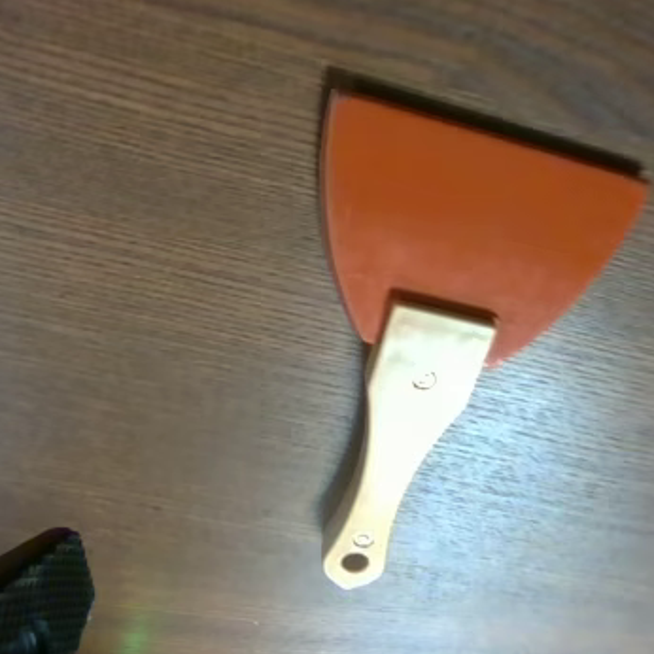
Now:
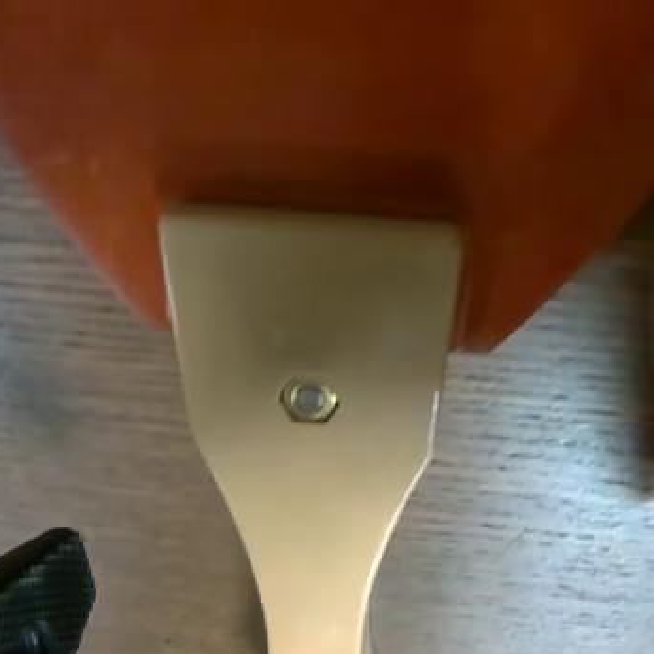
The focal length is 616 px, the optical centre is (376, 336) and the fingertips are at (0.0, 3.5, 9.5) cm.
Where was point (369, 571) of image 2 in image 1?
[415, 466]
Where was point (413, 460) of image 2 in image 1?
[453, 410]
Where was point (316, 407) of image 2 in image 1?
[425, 382]
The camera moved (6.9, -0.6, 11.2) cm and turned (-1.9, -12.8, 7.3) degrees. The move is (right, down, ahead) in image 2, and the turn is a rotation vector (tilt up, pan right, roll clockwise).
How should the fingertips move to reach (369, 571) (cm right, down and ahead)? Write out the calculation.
Match in image 1: (415, 466)
Lens distortion: small
Without the rotation = (415, 466) rotated by (1.9, 12.8, -7.3) degrees = (572, 435)
Shift in x = 572 − 369 = 203 px
Pixels from centre = 572 − 376 = 196 px
Depth = (focal length × move right − pixels from centre × move ahead) ÷ shift = (616 × 6.9 − 196 × 11.2) ÷ 203 = (4250.4 − 2195.2) ÷ 203 = 2055.2 ÷ 203 = 10.1 cm
Right of the camera = (x − centre x) × depth ÷ focal length = (369 − 376) × 10.1 ÷ 616 = -0.1 cm
Down from the camera = (y − centre y) × depth ÷ focal length = (571 − 336) × 10.1 ÷ 616 = 3.9 cm
From the fingertips = (right, down, depth) − fingertips = (-0.1, 3.9, 10.1) − (0.0, 3.5, 9.5) = (-0.1, 0.4, 0.6) cm
Between the fingers? yes
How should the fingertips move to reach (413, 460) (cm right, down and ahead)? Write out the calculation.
Match in image 1: (453, 410)
Lens distortion: small
Without the rotation = (453, 410) rotated by (1.9, 12.8, -7.3) degrees = (607, 373)
Shift in x = 607 − 413 = 194 px
Pixels from centre = 607 − 376 = 231 px
Depth = (focal length × move right − pixels from centre × move ahead) ÷ shift = (616 × 6.9 − 231 × 11.2) ÷ 194 = (4250.4 − 2587.2) ÷ 194 = 1663.2 ÷ 194 = 8.6 cm
Right of the camera = (x − centre x) × depth ÷ focal length = (413 − 376) × 8.6 ÷ 616 = 0.5 cm
Down from the camera = (y − centre y) × depth ÷ focal length = (460 − 336) × 8.6 ÷ 616 = 1.7 cm
From the fingertips = (right, down, depth) − fingertips = (0.5, 1.7, 8.6) − (0.0, 3.5, 9.5) = (0.5, -1.8, -0.9) cm
Between the fingers? no
